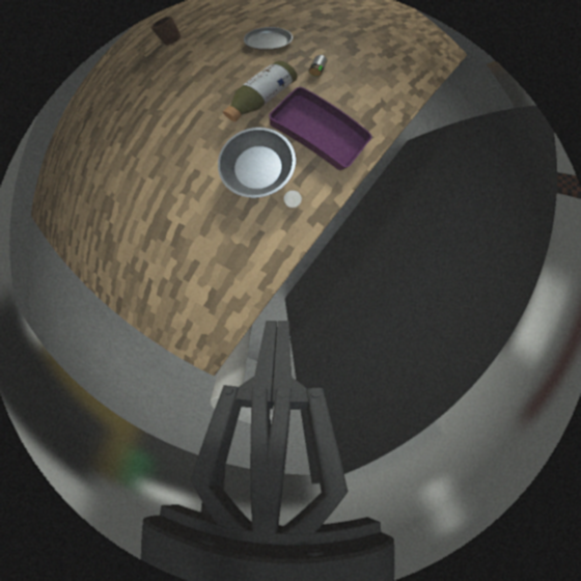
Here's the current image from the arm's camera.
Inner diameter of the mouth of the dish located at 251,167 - 4.3 inches
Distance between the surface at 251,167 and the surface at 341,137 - 6.7 inches
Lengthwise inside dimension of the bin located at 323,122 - 6.1 inches
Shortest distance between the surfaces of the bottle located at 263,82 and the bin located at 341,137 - 0.6 inches
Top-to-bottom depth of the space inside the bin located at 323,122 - 1.0 inches
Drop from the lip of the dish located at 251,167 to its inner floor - 1.5 inches
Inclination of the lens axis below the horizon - 67°
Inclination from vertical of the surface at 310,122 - 90°
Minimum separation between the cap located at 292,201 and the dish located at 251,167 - 0.6 inches
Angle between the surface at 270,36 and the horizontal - 2°
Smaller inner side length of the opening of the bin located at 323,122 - 3.5 inches
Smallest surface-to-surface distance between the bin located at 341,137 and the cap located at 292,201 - 3.2 inches
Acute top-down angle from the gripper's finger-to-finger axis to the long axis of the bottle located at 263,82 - 49°
